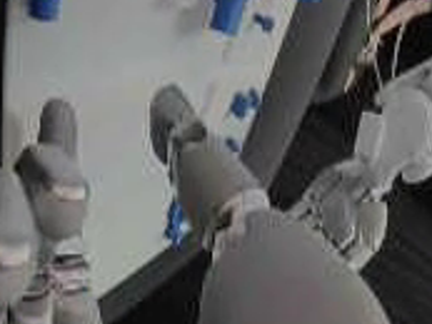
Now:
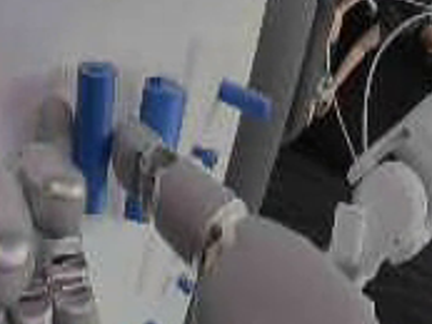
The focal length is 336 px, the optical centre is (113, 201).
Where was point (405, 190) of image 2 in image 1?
[422, 115]
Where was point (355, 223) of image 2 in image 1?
[376, 129]
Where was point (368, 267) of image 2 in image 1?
[383, 177]
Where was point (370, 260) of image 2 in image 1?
[386, 169]
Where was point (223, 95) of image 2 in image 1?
out of view
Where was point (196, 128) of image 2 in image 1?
out of view
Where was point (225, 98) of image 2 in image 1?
out of view
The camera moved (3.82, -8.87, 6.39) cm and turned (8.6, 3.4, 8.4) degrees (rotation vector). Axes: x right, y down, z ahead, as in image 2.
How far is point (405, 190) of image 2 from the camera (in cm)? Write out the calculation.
Same point in image 1: (422, 115)
Lens distortion: too large to triangulate
Estimated depth ~ 27.3 cm
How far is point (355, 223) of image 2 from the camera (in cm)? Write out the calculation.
Same point in image 1: (376, 129)
Lens distortion: too large to triangulate
Estimated depth ~ 30.3 cm
